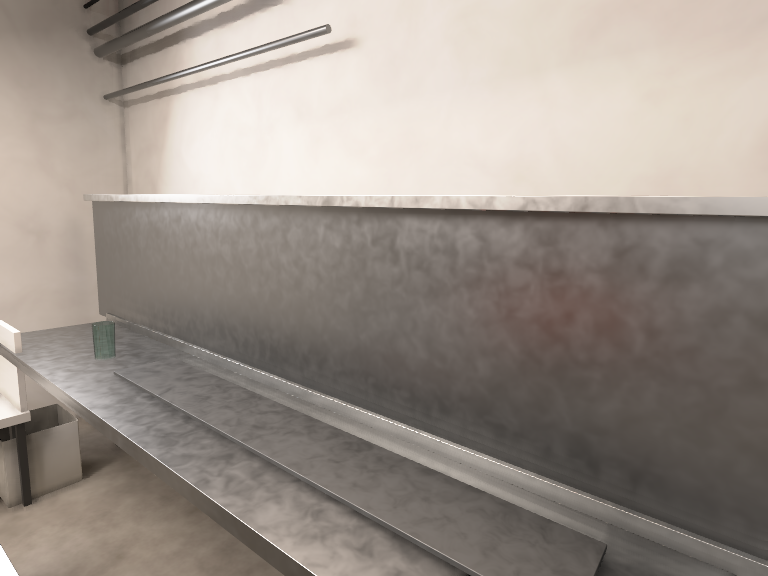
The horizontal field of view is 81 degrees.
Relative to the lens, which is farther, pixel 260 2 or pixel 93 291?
pixel 93 291

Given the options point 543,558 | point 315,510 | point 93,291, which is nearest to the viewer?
point 543,558

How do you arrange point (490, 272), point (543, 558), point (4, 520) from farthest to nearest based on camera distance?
1. point (4, 520)
2. point (490, 272)
3. point (543, 558)

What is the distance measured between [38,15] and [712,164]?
153.21 inches

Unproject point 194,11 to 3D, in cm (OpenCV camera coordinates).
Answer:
(-102.9, -150.2, 245.3)

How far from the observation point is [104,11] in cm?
325.5

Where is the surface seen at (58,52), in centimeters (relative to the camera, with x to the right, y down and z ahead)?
(-221.5, -160.2, 307.4)

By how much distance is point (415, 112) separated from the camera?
73.20 inches

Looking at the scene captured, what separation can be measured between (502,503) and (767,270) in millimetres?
816

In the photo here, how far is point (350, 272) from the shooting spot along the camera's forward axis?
65.29 inches

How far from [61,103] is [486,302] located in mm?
3368

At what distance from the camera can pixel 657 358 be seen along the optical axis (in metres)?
1.078

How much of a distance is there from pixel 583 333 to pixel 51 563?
2483 millimetres

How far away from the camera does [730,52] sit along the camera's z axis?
1230 millimetres

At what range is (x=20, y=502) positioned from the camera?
2442mm

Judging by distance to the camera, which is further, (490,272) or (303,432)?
(303,432)

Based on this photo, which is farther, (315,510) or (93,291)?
(93,291)

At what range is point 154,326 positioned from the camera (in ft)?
8.730

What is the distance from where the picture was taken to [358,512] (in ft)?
3.853

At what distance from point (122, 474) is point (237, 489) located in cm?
199.8

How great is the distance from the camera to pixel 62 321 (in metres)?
3.292

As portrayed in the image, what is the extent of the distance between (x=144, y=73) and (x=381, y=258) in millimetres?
2730

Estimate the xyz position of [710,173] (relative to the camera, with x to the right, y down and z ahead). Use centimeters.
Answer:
(92.8, -32.5, 128.4)
